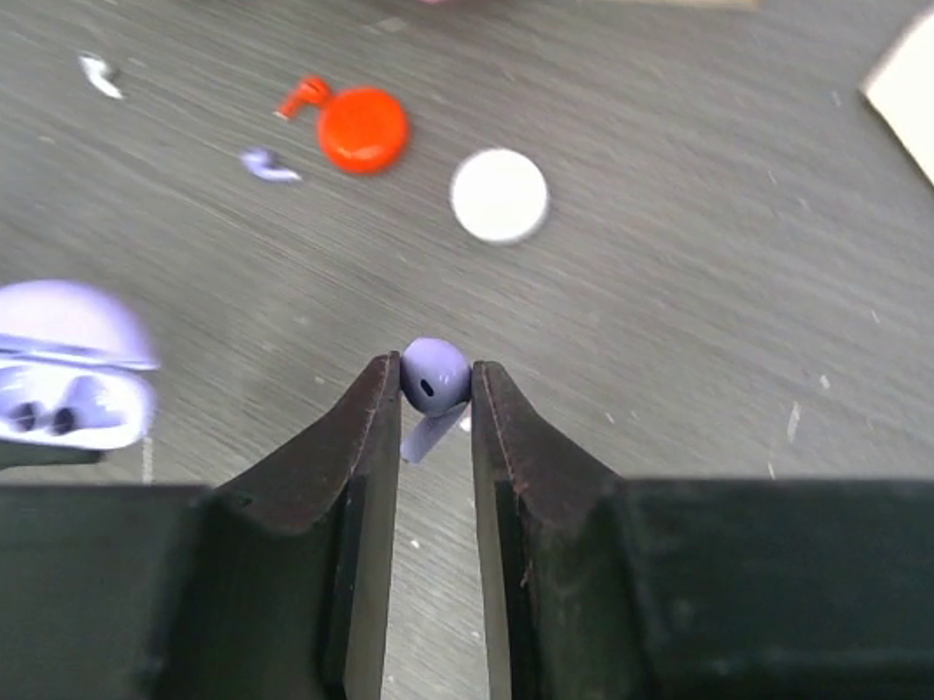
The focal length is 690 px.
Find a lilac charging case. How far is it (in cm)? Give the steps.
Position in the image: (49, 327)
Opposite edges: (43, 443), (51, 279)
Size in the image = √((51 - 43)² + (443 - 279)²) = 164 px
True size ≈ 4.1 cm
Depth = focal length × true size / size in the image = 690 × 4.1 / 164 = 17.2 cm
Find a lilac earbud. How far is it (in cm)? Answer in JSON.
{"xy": [433, 367], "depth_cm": 14.0}
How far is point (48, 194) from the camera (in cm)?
41.0
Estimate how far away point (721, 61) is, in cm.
37.5
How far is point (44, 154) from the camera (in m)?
0.417
